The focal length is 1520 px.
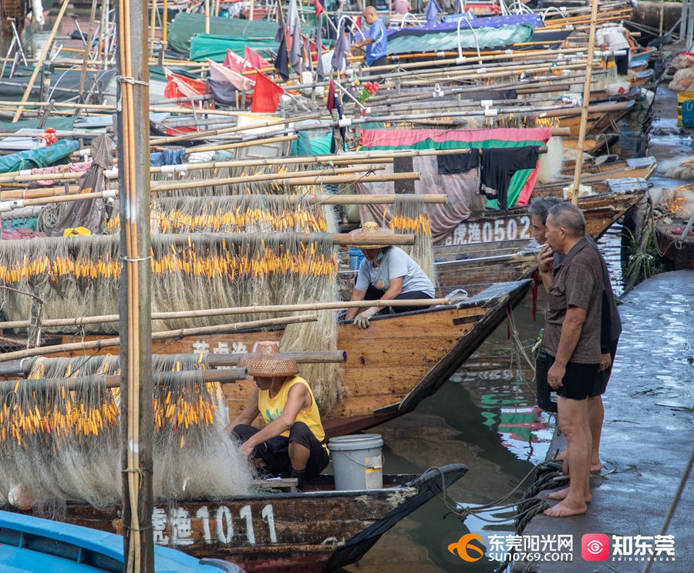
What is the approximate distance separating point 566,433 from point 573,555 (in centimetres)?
87

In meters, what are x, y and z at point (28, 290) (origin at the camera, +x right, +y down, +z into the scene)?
(-2.84, 0.03, 13.61)

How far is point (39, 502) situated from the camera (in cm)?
1000

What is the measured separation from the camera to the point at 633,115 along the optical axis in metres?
40.9

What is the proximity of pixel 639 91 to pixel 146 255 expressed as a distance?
31.0m

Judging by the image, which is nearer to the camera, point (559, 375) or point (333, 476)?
point (559, 375)

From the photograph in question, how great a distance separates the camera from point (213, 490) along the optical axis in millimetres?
9758

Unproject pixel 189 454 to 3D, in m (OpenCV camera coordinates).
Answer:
(-0.99, 1.06, 9.55)

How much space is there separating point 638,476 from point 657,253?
1258 cm

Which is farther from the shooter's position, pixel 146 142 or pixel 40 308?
pixel 40 308

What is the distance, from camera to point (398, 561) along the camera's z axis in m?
11.6

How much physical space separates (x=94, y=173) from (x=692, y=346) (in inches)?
245

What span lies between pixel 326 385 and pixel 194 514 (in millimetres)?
3591

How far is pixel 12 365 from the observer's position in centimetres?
994

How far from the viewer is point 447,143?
21.7 meters

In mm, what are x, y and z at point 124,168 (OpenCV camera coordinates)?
(-926, -491, 6332)

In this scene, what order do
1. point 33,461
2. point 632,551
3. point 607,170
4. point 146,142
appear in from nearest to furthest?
point 146,142, point 632,551, point 33,461, point 607,170

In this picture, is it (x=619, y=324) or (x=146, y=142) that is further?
(x=619, y=324)

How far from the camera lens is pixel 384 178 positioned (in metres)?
13.7

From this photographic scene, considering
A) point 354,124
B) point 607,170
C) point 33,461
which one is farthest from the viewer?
point 607,170

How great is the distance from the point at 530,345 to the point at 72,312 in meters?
8.42

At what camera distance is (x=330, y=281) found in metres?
13.4

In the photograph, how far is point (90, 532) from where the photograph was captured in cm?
867
